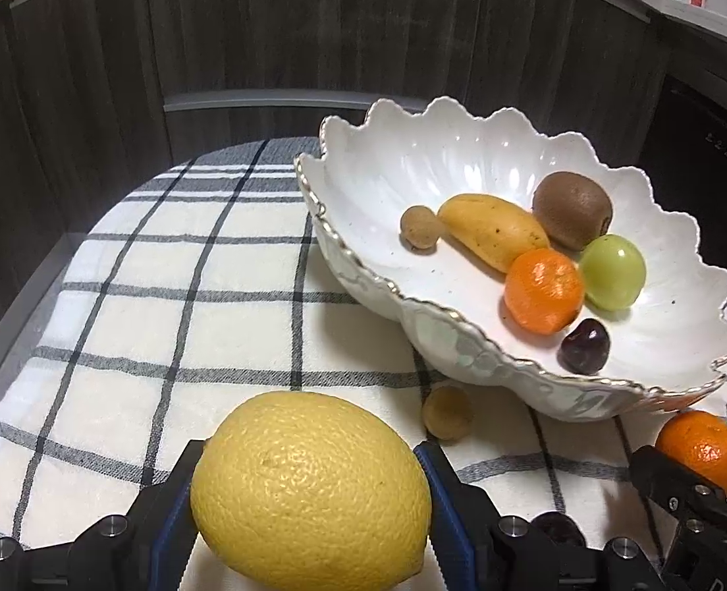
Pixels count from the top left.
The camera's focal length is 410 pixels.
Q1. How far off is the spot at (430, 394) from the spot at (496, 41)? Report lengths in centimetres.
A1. Looks like 71.7 centimetres.

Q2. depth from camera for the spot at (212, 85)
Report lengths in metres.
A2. The spot at (212, 85) sits about 0.680 metres away.

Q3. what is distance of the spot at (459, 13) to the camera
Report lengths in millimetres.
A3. Its depth is about 587 millimetres.

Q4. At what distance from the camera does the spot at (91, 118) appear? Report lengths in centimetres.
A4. Roughly 68.6 centimetres.

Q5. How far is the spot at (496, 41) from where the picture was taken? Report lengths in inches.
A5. Roughly 24.3 inches from the viewpoint.

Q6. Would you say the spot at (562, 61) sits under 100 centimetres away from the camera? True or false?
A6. true

